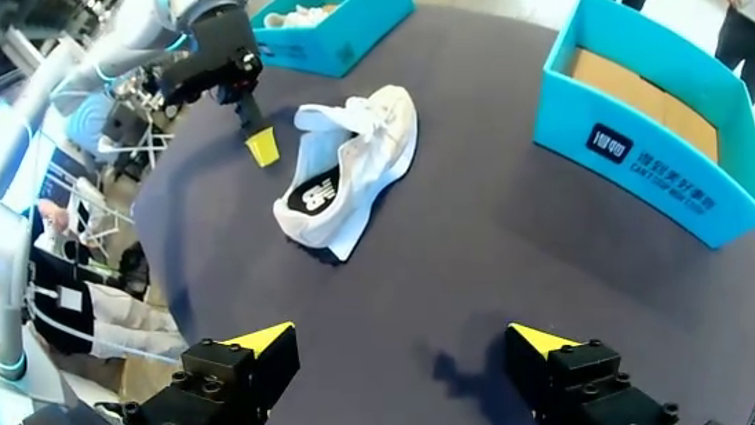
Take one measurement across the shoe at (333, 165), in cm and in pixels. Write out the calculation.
Physical size ≈ 14.2 cm
Opposite edges: (298, 157), (396, 180)
Size in the image = √((396 - 298)² + (180 - 157)²) = 101 px
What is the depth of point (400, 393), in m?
0.324
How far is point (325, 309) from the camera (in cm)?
38.9
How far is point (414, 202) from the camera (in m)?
0.411
